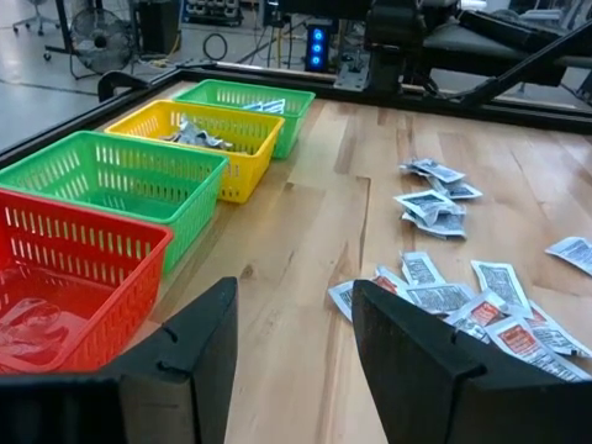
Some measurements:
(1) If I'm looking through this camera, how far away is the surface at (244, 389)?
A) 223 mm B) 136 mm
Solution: A) 223 mm
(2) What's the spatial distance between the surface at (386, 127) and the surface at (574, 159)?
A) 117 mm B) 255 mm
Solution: B) 255 mm
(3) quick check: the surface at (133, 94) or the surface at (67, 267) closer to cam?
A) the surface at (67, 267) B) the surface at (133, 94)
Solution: A) the surface at (67, 267)
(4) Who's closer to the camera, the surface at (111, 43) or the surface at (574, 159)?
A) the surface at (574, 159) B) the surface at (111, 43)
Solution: A) the surface at (574, 159)
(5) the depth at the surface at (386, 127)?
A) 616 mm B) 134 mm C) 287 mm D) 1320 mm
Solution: A) 616 mm
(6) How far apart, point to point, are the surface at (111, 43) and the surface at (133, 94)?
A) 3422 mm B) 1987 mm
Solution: A) 3422 mm
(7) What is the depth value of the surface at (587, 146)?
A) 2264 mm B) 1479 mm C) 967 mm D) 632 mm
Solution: D) 632 mm
